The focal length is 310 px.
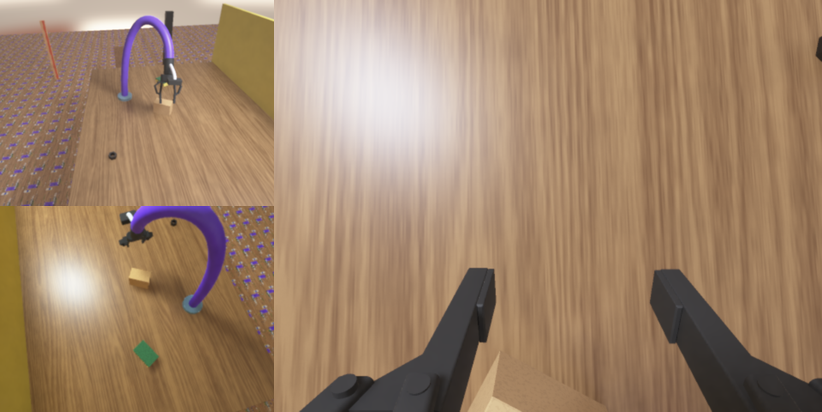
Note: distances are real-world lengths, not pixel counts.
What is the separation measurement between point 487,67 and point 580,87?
0.08 metres

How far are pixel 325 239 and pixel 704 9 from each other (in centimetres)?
37.3

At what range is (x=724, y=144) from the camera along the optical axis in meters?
0.27

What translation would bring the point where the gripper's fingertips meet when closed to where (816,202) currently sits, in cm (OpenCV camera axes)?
(22.9, -3.2, 16.1)

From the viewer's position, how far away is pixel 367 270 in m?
0.23

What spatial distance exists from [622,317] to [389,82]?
0.27 meters

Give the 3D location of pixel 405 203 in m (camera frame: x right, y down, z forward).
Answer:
(-0.112, -0.002, 0.241)

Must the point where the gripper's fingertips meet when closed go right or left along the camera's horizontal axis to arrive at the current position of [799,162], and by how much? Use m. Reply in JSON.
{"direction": "right", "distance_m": 0.214}

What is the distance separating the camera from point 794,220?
269 millimetres

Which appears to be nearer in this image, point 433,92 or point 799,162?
point 433,92

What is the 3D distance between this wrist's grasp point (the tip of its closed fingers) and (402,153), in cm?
19.5

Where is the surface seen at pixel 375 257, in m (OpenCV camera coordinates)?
(-0.132, 0.039, 0.236)

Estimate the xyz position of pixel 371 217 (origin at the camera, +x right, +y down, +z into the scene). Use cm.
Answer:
(-13.7, 0.8, 23.8)

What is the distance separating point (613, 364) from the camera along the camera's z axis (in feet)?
0.80

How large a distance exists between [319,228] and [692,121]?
31.5 centimetres

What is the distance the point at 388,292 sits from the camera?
0.23 meters

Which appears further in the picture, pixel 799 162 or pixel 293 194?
pixel 799 162

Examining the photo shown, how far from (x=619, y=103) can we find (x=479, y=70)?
0.398ft

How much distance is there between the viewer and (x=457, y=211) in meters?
0.24

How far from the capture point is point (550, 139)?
25.6 cm

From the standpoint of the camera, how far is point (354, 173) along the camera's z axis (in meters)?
0.24

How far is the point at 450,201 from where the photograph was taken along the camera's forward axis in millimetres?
245

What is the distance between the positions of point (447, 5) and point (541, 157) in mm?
150
